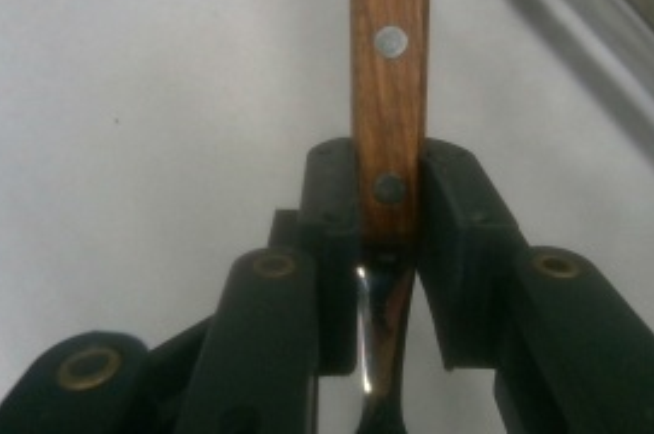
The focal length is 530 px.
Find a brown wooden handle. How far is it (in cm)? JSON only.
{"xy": [394, 6], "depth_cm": 7.8}
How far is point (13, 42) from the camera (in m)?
0.158
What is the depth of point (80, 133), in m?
0.152
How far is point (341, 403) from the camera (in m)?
0.123
